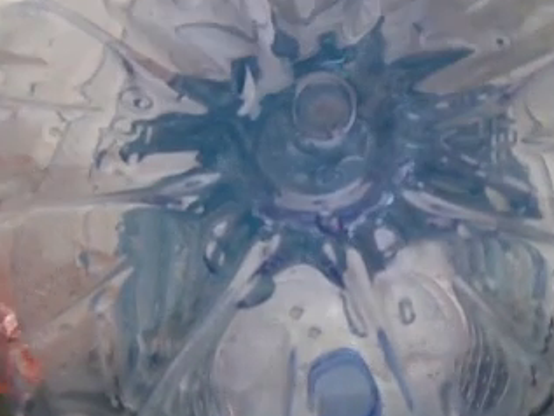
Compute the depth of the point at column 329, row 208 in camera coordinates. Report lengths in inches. 2.9 inches.
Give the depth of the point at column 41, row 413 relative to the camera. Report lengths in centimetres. 7.2 centimetres.
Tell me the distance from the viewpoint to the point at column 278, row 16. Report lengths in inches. 3.0 inches.
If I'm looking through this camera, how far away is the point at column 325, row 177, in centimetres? 7.3 centimetres.
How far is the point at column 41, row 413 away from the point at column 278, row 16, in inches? 1.9 inches.
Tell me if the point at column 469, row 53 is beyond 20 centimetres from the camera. No.
